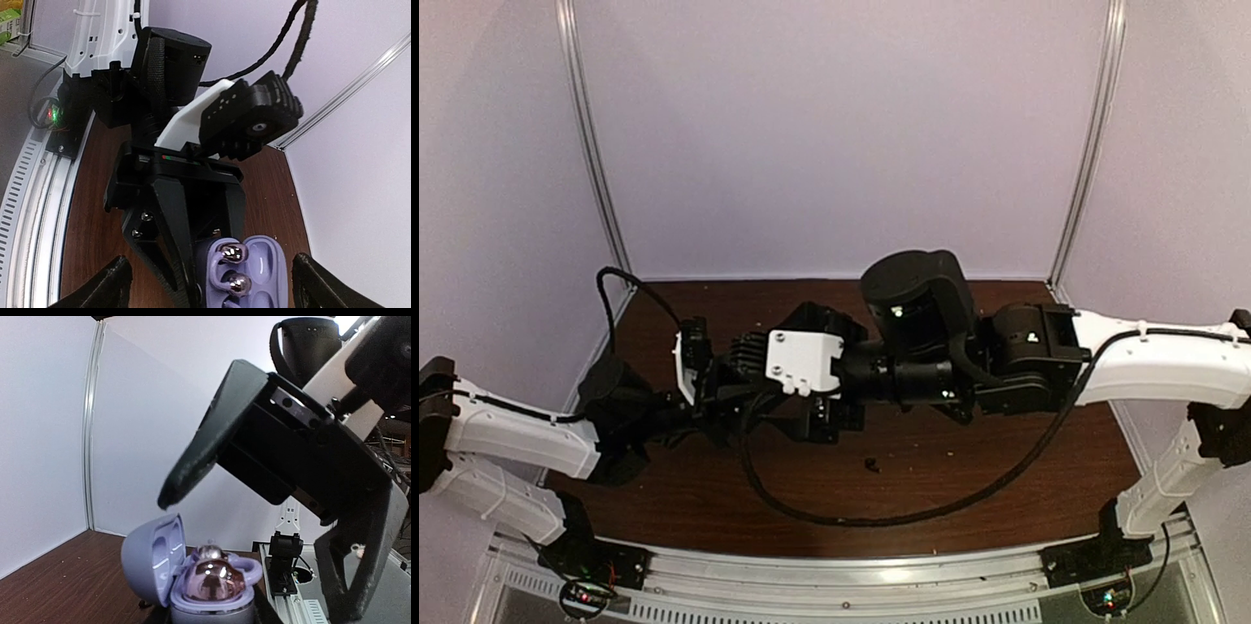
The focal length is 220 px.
Is the metal rail near (38, 192) sitting left or right of the fingertips?
Answer:
Left
How far in front of the end effector tip, along its axis, is the metal rail near (38, 192)?
Answer:
184 millimetres
